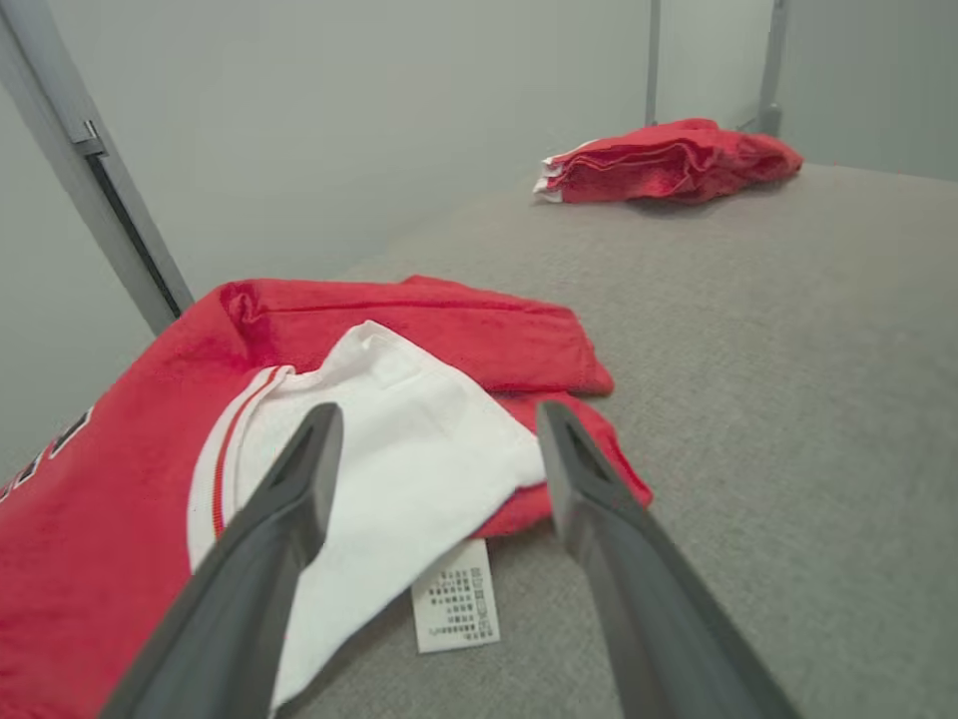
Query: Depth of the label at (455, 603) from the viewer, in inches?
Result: 5.9 inches, roughly.
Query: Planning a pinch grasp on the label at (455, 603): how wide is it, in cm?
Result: 2.6 centimeters or so.
